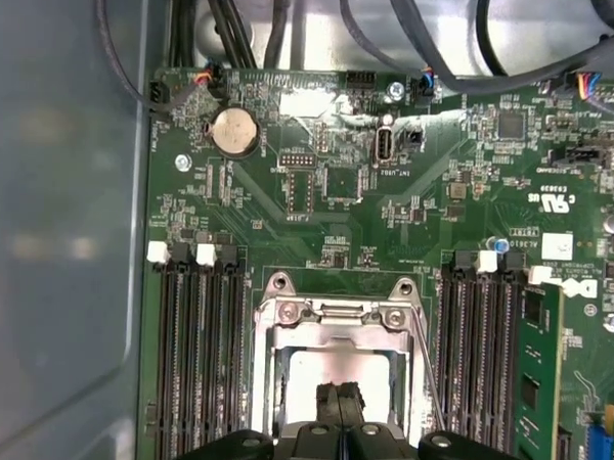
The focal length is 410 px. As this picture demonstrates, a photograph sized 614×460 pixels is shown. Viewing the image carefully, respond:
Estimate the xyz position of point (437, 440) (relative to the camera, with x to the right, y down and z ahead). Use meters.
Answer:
(0.034, 0.055, 0.105)

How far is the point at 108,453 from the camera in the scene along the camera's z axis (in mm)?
170

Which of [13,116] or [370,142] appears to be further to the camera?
[370,142]

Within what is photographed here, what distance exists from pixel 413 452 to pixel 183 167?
0.14 metres

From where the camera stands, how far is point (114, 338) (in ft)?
0.55

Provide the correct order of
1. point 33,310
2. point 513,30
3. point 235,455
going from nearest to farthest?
point 235,455
point 33,310
point 513,30

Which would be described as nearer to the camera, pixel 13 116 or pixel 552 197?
pixel 13 116

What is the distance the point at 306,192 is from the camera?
0.18 meters

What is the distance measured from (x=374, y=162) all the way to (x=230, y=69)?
78 mm

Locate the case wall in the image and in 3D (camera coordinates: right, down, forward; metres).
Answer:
[58, 239], at (-0.080, 0.003, 0.130)

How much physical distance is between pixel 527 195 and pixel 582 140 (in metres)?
0.04

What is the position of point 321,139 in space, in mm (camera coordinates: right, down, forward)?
(7, -41, 183)

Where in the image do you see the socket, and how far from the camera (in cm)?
(340, 312), 17.5 cm

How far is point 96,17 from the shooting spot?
5.72 inches

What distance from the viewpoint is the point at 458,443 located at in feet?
0.34

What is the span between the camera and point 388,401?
0.17m

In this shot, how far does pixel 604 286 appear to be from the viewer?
176 mm

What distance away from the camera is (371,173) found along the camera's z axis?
0.595ft

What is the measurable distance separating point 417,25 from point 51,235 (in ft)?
0.44

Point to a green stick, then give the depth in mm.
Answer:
(539, 382), 154 mm
